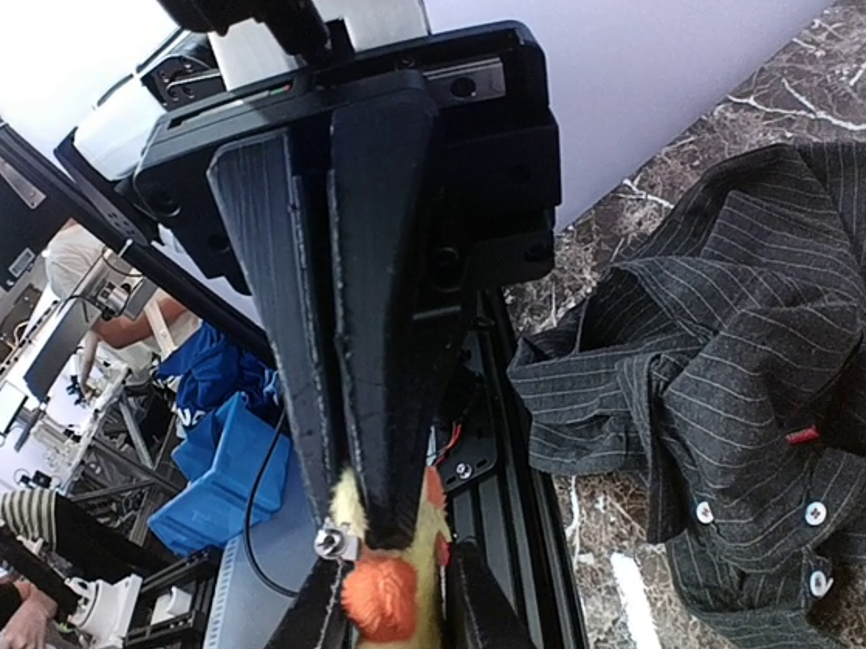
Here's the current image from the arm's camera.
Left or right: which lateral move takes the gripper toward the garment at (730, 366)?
right

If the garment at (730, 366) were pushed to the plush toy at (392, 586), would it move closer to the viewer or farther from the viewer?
closer

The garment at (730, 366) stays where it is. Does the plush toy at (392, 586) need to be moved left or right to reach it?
right

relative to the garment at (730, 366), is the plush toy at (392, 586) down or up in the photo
down

